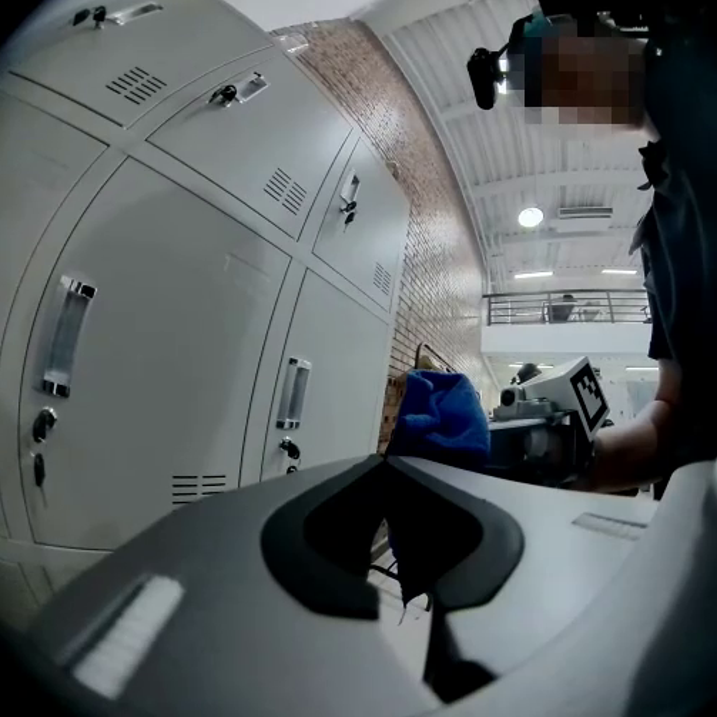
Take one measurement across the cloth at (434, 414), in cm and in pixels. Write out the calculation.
Actual span ~ 5.5 cm
Endpoints: (400, 409), (488, 424)
Span in pixels = sqrt((488 - 400)**2 + (424 - 409)**2) = 89 px
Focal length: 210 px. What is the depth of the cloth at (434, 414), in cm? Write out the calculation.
Distance from the camera = focal length * actual span / span in pixels = 210 * 5.5 / 89 = 13.0 cm
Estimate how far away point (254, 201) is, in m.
0.238
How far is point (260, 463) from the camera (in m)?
0.255
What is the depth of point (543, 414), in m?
0.155
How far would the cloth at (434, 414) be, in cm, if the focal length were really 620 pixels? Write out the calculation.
Distance from the camera = focal length * actual span / span in pixels = 620 * 5.5 / 89 = 38.3 cm
